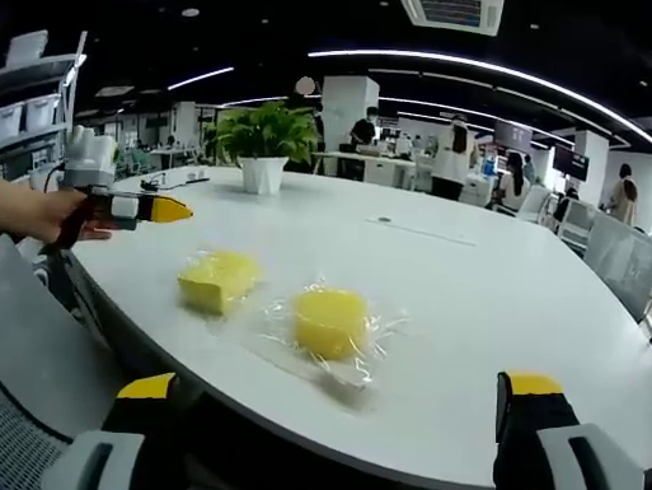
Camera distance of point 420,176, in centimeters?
roughly 315.8cm
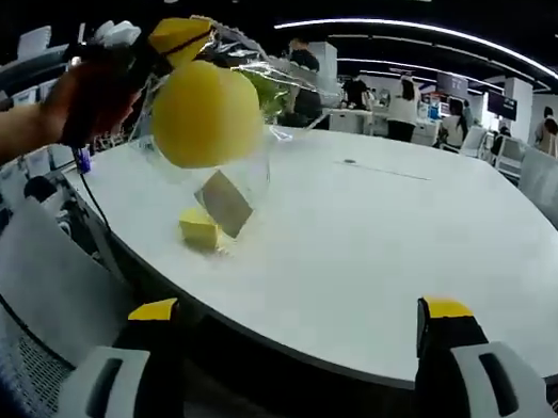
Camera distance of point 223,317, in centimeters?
roughly 21.9cm
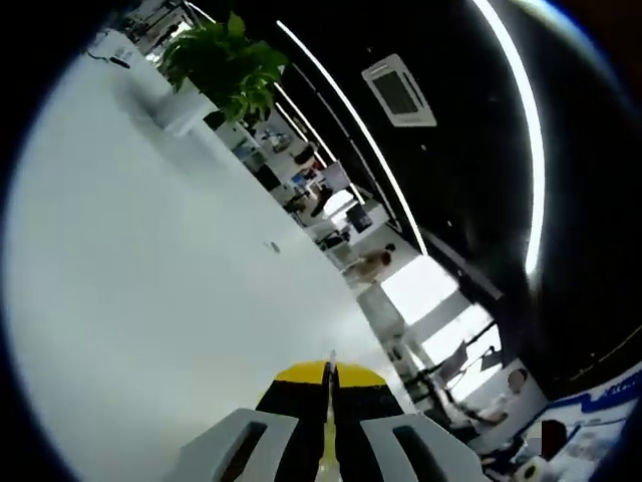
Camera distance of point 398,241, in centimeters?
roughly 633.5cm
